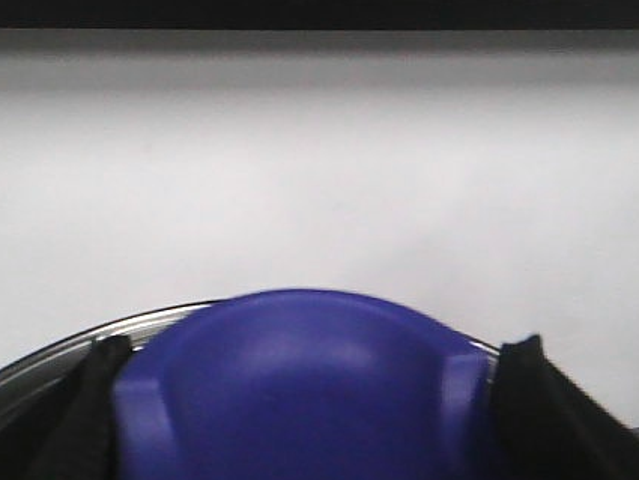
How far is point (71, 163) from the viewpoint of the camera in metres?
0.364

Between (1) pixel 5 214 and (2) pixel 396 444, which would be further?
(1) pixel 5 214

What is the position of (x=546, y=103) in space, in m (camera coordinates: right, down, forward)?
(0.126, -0.076, 0.409)

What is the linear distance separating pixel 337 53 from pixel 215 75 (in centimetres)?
6.3

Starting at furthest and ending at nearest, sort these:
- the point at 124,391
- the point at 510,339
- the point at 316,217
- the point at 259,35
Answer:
1. the point at 510,339
2. the point at 316,217
3. the point at 259,35
4. the point at 124,391

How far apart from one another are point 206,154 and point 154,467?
0.292m

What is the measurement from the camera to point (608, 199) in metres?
0.447

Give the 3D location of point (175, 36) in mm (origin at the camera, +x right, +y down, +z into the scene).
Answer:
(-69, -97, 348)

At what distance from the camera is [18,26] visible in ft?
0.898

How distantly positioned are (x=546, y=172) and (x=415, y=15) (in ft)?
0.537

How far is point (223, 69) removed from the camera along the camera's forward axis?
36.0 centimetres

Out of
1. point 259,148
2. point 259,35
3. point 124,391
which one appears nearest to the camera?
point 124,391

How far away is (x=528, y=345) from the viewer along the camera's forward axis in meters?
0.111

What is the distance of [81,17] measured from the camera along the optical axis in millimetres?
277

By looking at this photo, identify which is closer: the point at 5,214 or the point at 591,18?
the point at 591,18

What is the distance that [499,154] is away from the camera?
41.7 centimetres

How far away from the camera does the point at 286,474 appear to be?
10.9 cm

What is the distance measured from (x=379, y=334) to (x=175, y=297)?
0.308 meters

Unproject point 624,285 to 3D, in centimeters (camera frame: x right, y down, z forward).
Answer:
(19.5, 2.8, 47.9)

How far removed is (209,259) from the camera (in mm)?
406

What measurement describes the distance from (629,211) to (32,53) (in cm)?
34.8

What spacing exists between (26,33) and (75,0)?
74mm

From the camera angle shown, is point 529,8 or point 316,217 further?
point 316,217
